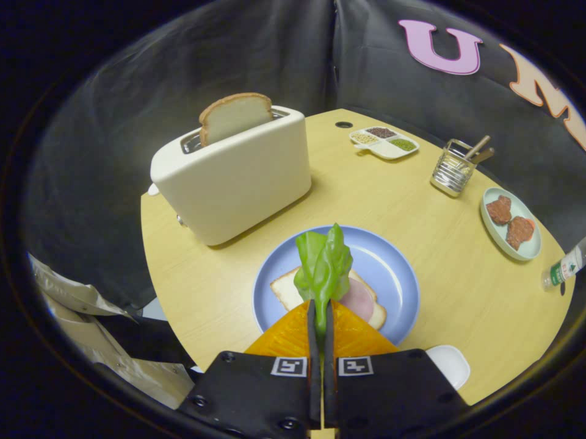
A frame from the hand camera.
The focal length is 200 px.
Prompt: What's the distance to point (341, 193) from the camera position? Report lengths in cm. Leave out the unit.
Response: 36.9

Prompt: Is point (292, 224) more in the foreground than point (209, 172)? Reply YES or NO.
Response: NO

Prompt: Find which of point (212, 239) and point (304, 213) lies farther from the camera.
Response: point (304, 213)

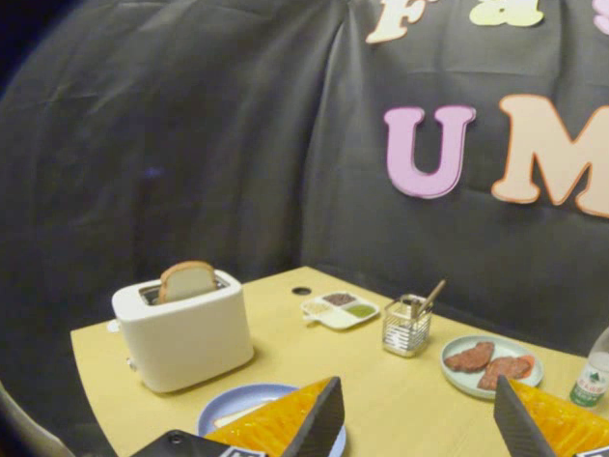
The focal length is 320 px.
Prompt: What's the distance to point (575, 371) from the camera position? Report lengths in cm. Leave out the unit.
Response: 38.6

Prompt: Is point (330, 220) more in the foreground than point (386, 195)? Reply YES or NO.
Response: NO

Prompt: Find which of point (241, 169) and point (470, 360) lies farther from the camera.
Response: point (241, 169)

